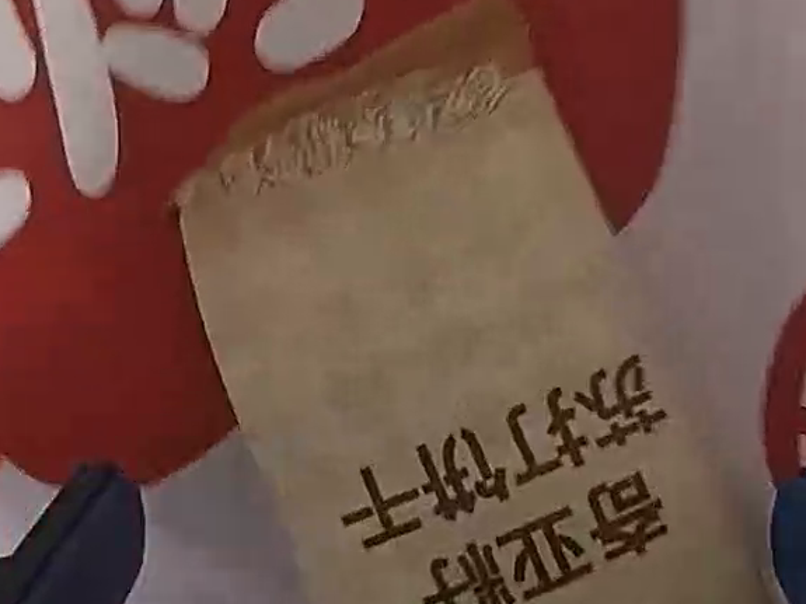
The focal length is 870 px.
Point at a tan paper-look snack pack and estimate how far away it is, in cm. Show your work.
Pixel: (466, 414)
Edge pixels: (293, 545), (668, 374)
Apparent size = sqrt((668 - 293)^2 + (545 - 374)^2) = 412 px
Physical size ≈ 5.5 cm
Depth = focal length * physical size / apparent size = 870 * 5.5 / 412 = 11.6 cm
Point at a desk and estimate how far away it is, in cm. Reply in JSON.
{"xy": [136, 566], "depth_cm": 10.8}
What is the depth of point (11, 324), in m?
0.13
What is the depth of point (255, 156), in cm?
12.1
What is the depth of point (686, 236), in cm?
13.1
